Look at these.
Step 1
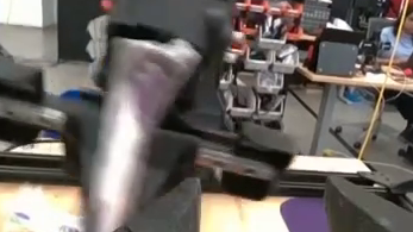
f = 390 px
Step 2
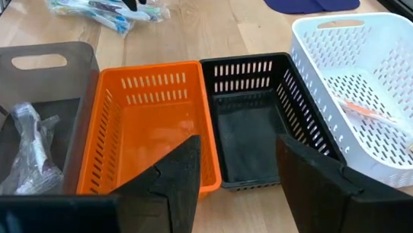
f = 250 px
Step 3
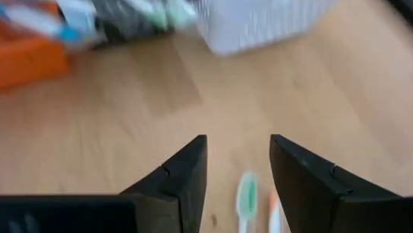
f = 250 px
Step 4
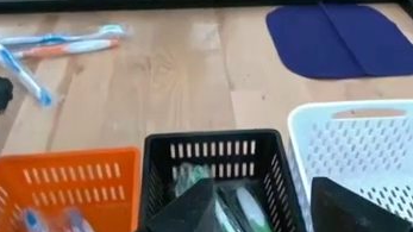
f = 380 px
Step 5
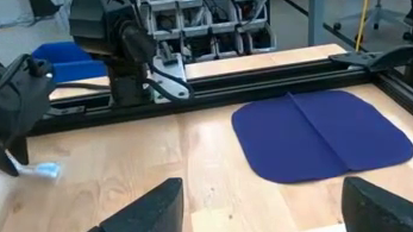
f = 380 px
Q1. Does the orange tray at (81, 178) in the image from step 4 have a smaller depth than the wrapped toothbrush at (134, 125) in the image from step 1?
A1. No

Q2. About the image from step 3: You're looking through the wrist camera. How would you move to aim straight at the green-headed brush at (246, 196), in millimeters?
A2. 14 millimetres to the right; 77 millimetres down

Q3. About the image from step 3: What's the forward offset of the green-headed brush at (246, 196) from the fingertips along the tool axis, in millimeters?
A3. Roughly 53 millimetres

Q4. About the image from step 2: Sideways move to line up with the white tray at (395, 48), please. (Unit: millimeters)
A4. 217 millimetres to the right

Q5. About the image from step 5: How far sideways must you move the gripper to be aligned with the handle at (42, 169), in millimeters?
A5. 231 millimetres to the left

